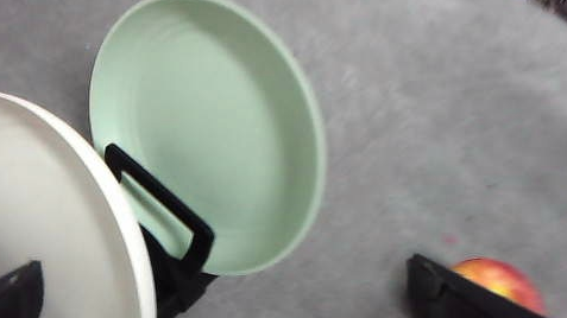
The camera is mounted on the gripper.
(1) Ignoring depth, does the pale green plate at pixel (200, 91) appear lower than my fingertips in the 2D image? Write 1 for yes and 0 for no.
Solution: 0
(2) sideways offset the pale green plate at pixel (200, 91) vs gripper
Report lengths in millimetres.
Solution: 18 millimetres left
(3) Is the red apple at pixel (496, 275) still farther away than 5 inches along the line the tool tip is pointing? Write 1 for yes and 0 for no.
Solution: 1
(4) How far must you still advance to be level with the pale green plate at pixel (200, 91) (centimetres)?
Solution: roughly 26.0 centimetres
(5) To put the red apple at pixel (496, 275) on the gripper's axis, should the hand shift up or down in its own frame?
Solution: down
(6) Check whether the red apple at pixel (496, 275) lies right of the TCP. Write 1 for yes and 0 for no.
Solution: 1
